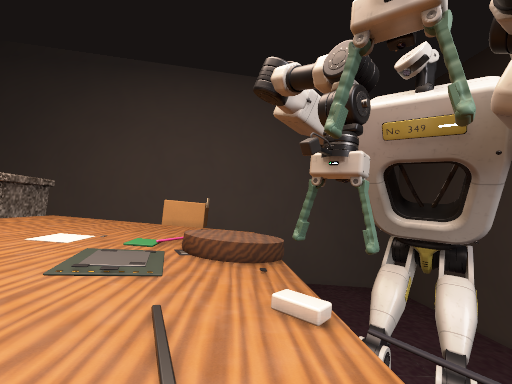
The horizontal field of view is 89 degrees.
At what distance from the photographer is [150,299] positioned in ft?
1.433

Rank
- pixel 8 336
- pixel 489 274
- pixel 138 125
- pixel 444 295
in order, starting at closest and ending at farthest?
pixel 8 336
pixel 444 295
pixel 489 274
pixel 138 125

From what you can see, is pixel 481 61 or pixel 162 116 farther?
pixel 162 116

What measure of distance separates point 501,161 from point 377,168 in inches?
12.29

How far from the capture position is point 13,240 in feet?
2.646

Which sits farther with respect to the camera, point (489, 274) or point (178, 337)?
point (489, 274)

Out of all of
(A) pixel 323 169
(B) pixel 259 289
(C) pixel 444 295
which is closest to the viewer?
(A) pixel 323 169

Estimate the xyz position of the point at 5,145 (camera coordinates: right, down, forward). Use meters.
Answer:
(-3.036, -0.563, 3.166)

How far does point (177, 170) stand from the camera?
3369mm

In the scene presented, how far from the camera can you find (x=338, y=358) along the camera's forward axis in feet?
1.016

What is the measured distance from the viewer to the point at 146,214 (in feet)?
10.824

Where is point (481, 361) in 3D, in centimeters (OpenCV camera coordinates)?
(159.6, 120.0, 184.9)

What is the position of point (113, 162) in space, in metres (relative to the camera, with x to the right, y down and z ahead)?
(-1.794, -0.371, 3.290)

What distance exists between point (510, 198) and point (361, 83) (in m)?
2.611

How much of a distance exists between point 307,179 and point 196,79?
199.0cm

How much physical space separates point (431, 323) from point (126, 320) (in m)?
3.004

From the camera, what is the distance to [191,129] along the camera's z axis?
3.416 meters

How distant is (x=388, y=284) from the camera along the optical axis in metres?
0.919

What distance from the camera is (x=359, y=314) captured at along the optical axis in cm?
253.3

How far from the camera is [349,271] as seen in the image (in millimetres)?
3543

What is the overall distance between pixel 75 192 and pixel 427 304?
4.372m

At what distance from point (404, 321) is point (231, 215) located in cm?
216.7

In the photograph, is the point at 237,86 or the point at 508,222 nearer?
the point at 508,222
